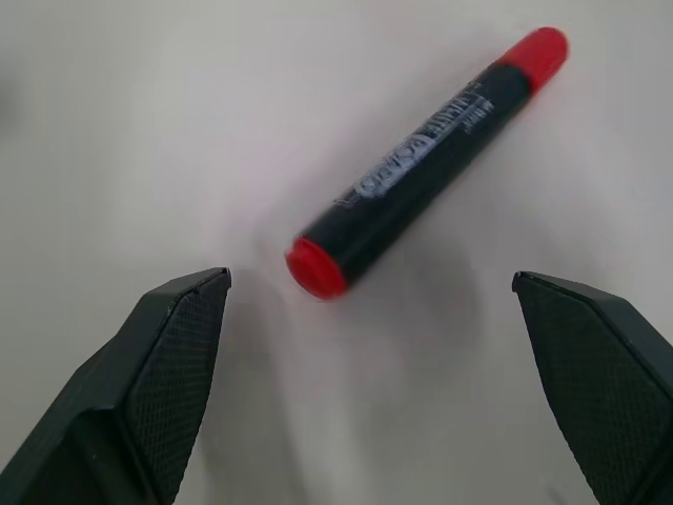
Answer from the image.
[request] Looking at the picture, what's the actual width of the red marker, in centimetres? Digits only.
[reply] 1.7
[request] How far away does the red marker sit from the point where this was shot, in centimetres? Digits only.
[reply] 10.2
